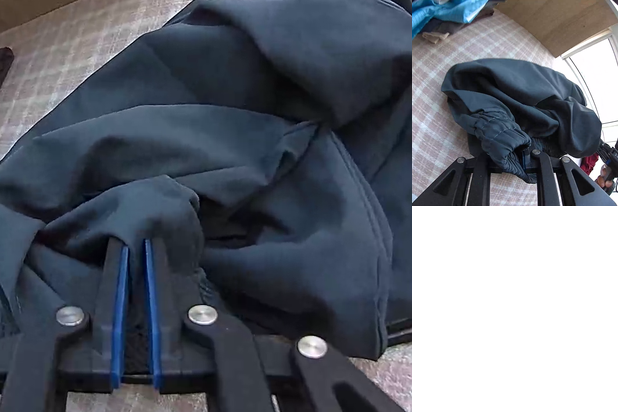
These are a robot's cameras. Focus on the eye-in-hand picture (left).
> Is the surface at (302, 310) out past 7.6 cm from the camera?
yep
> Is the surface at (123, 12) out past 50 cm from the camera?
nope
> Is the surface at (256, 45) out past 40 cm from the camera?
nope
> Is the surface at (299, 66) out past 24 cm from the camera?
nope
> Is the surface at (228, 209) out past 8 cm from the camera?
yep
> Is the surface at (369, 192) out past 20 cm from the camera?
nope
